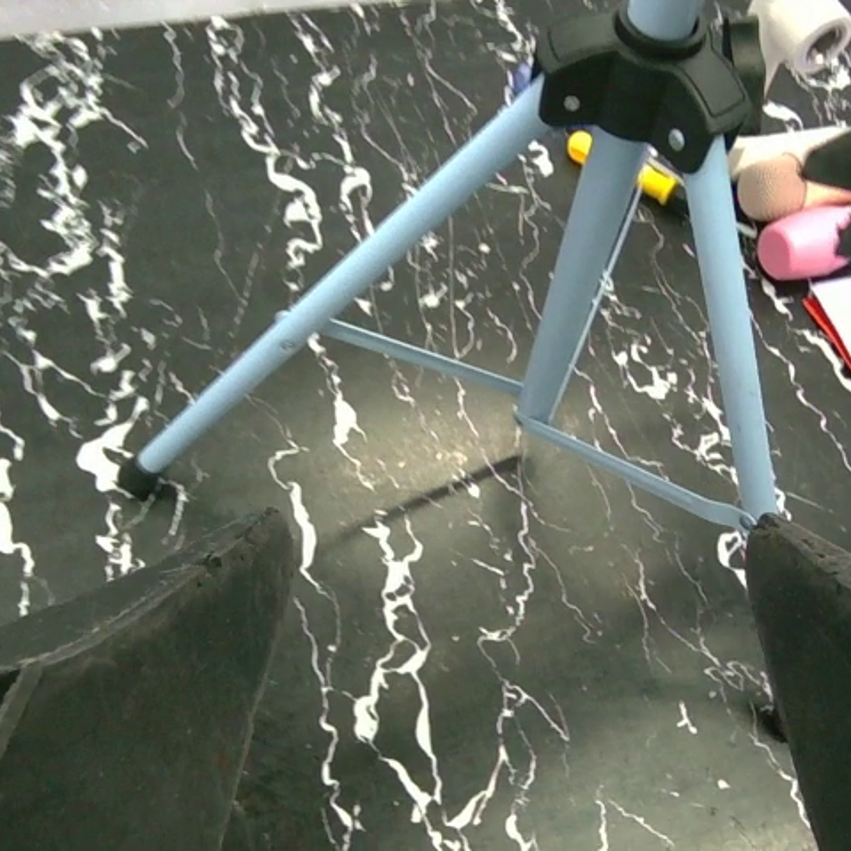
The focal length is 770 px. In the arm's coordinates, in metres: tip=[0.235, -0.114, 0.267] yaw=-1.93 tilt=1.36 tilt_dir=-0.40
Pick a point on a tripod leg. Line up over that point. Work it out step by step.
Tripod leg: at (513, 128)
Where the gripper would land: (434, 707)
Offset right in the image ≈ 0.002 m
Offset up in the image ≈ 0.134 m
Image right, in the arm's axes = (cos(yaw), sin(yaw)) = (cos(-1.93), sin(-1.93)) = (-0.352, -0.936)
Image up, in the arm's axes = (-sin(yaw), cos(yaw)) = (0.936, -0.352)
Move = offset right · image right + offset up · image up = 0.002 · (-0.352, -0.936) + 0.134 · (0.936, -0.352) = (0.125, -0.049) m
Goal = tip + move = (0.235, -0.114) + (0.125, -0.049) = (0.360, -0.163) m
Distance to move = √(0.125² + (-0.049)²) = 0.134 m
Already lined up (within 0.02 m)? 0.134 ≥ 0.02, so no
